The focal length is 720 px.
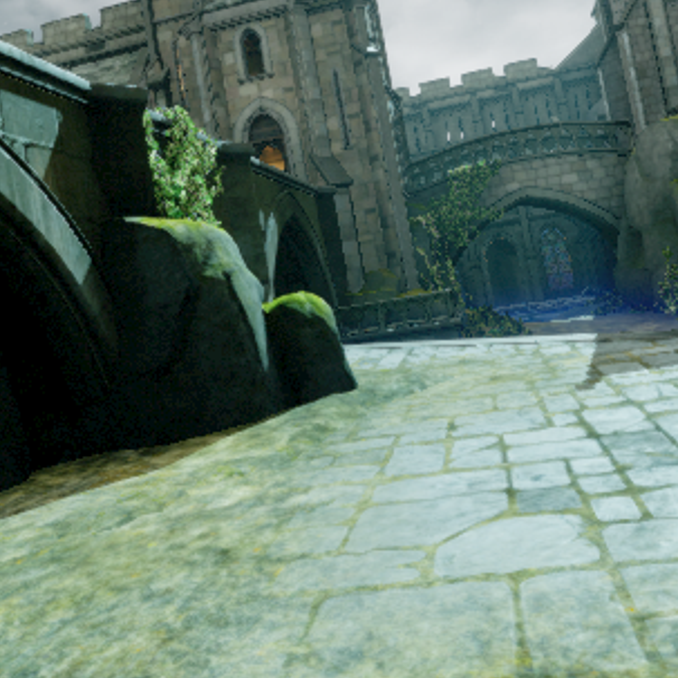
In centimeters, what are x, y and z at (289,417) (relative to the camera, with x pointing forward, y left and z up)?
(894, 61, -88)

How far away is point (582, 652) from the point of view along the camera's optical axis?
3138 millimetres

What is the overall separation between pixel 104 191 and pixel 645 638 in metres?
8.74

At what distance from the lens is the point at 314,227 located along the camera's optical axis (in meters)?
22.8

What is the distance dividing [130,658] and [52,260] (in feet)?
18.6

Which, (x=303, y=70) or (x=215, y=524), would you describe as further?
(x=303, y=70)

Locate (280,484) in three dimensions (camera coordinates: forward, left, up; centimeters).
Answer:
(655, 52, -122)

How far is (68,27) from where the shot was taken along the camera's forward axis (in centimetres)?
3119

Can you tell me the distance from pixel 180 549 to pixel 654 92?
3092 centimetres

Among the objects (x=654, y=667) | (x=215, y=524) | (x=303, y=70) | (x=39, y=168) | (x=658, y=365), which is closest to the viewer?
(x=654, y=667)

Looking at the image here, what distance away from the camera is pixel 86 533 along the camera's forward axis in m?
6.07

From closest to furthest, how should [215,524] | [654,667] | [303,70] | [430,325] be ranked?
[654,667]
[215,524]
[430,325]
[303,70]

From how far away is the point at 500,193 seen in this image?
93.8 ft

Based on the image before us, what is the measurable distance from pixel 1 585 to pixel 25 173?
15.4 feet

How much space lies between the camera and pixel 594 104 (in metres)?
47.4

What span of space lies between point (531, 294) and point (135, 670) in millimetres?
43891

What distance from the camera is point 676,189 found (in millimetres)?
23945

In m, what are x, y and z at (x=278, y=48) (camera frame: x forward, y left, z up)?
(25.88, 2.31, 11.15)

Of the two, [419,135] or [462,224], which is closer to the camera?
[462,224]

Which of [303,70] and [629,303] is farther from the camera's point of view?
[629,303]

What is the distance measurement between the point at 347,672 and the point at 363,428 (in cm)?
505

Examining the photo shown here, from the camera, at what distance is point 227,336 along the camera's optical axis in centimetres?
932

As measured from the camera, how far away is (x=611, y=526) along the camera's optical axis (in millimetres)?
4352
